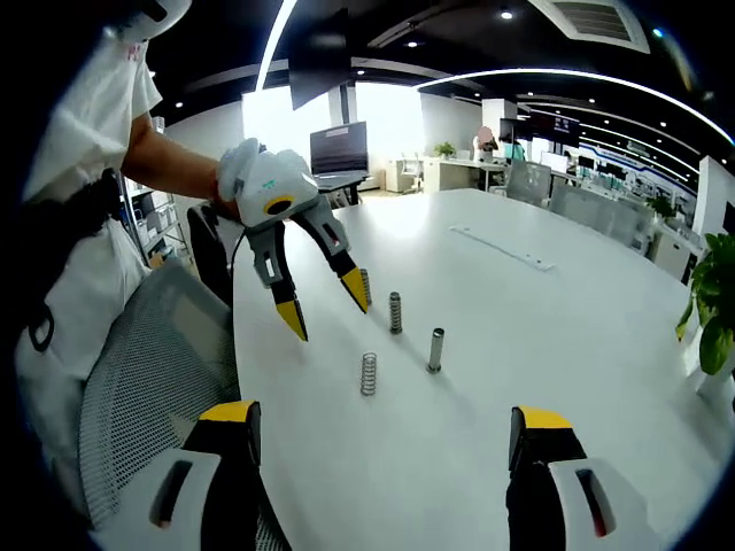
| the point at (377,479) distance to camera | 0.16 metres |
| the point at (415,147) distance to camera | 4.37 metres |
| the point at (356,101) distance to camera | 3.48 metres |
